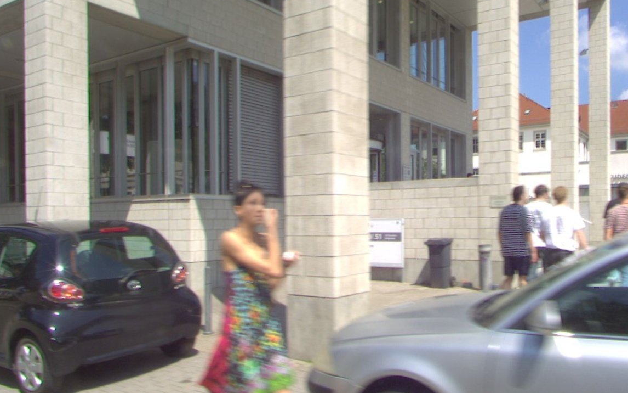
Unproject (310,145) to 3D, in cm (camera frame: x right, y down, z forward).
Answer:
(-1, -50, 558)

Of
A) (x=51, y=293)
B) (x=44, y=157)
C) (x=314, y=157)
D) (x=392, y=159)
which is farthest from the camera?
(x=392, y=159)

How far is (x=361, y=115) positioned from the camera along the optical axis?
5770 mm

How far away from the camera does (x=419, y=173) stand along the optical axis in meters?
19.1

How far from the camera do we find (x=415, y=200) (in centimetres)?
1096

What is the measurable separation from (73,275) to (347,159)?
270 cm

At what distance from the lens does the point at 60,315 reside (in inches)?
190

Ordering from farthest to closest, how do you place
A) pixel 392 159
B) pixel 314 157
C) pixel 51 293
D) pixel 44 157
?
pixel 392 159, pixel 44 157, pixel 314 157, pixel 51 293

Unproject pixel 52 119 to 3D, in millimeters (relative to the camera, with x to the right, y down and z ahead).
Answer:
(-3941, -1110, 8877)

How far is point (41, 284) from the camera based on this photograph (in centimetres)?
475

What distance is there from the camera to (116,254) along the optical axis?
21.1ft

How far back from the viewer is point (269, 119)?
13.0 meters

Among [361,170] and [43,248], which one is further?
[361,170]

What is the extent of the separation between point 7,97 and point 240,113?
26.2ft

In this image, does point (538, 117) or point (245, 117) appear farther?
point (538, 117)

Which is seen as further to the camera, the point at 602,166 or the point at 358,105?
the point at 602,166

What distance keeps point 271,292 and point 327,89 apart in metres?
2.87

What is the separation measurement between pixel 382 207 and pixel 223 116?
3.95 metres

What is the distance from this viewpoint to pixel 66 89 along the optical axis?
9.06 m

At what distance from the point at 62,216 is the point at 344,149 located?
18.0ft

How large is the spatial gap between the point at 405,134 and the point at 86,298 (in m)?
13.9

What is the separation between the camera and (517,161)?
9903mm

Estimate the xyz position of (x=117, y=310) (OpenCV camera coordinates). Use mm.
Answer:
(-1774, 1010, 5160)
